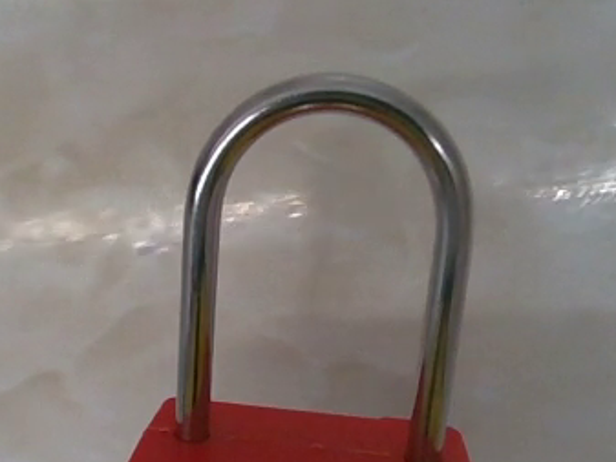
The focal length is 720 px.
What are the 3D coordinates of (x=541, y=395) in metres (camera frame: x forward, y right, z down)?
(0.125, 0.040, 0.028)

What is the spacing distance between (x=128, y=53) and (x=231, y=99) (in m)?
0.020

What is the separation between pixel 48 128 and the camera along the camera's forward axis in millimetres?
132

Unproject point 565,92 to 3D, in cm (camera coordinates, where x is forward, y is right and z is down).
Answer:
(12.0, 4.1, -2.2)

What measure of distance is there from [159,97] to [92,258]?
0.032 metres

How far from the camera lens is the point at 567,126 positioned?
0.121 m

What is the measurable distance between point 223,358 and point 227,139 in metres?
0.063

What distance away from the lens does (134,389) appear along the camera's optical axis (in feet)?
0.442

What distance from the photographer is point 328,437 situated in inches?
3.35

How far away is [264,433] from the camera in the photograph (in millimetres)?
85

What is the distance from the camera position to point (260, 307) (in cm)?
13.0

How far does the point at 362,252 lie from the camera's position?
0.416ft

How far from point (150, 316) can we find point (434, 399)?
68mm

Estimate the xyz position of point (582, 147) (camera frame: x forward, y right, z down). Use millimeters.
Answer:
(121, 44, -13)

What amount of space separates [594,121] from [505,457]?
0.059 m

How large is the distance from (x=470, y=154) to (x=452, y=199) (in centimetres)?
4.7

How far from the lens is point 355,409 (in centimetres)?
12.9

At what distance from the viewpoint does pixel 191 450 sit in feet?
0.261
